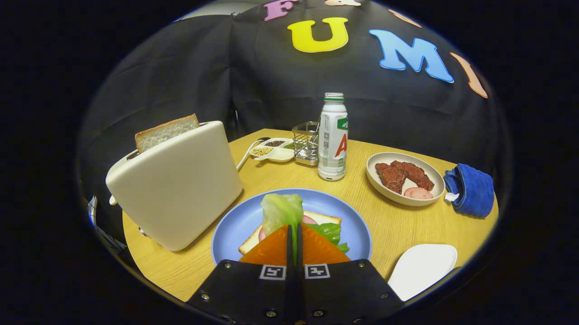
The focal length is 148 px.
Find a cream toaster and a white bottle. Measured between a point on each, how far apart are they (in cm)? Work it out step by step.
Cream toaster: pixel (181, 181), depth ~ 15.6 cm
White bottle: pixel (333, 137), depth ~ 26.7 cm
Difference in the image plane ~ 24.2 cm
Depth difference = 26.7 - 15.6 = 11.1 cm
Straight-line distance = sqrt(difference in the image plane**2 + depth difference**2) = sqrt(24.2**2 + 11.1**2) = 26.6 cm
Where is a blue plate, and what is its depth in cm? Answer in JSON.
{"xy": [235, 220], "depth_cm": 20.7}
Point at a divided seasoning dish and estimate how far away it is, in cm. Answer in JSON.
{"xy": [274, 150], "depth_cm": 44.7}
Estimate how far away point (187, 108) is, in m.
0.593
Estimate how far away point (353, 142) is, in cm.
51.4
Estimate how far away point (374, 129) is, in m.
0.509
